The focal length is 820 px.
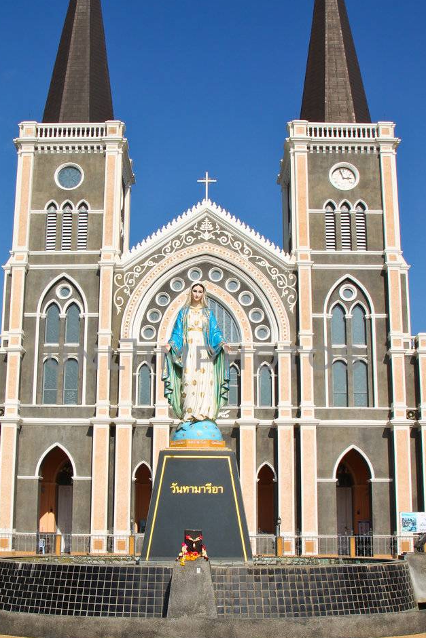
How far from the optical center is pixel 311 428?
1506 inches

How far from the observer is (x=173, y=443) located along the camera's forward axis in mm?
16165

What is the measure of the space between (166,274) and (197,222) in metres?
3.25

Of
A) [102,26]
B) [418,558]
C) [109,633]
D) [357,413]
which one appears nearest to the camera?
[109,633]

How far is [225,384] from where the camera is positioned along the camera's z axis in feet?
57.9

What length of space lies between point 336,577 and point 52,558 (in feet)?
28.9

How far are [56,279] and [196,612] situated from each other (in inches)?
1249

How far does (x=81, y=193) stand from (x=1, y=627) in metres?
33.0

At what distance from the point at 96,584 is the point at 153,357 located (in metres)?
28.8

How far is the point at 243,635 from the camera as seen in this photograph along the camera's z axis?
35.2 feet

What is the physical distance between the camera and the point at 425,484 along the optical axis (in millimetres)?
37794

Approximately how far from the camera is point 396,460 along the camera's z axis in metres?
37.9

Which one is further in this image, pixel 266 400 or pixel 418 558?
pixel 266 400

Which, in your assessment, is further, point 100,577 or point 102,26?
point 102,26

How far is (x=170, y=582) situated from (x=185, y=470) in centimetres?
437

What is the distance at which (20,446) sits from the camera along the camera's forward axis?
128 feet

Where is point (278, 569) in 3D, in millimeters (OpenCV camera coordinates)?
(924, 3556, 11553)

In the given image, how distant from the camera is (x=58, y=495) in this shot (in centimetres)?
4290

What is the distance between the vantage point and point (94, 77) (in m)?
45.4

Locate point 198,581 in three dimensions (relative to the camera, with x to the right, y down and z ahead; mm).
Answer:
(-193, 3548, 10997)

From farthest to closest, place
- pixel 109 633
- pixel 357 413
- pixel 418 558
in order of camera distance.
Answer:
pixel 357 413 > pixel 418 558 > pixel 109 633

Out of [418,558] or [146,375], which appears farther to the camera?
[146,375]

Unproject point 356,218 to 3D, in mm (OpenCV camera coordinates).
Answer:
(7253, -5095, 42121)
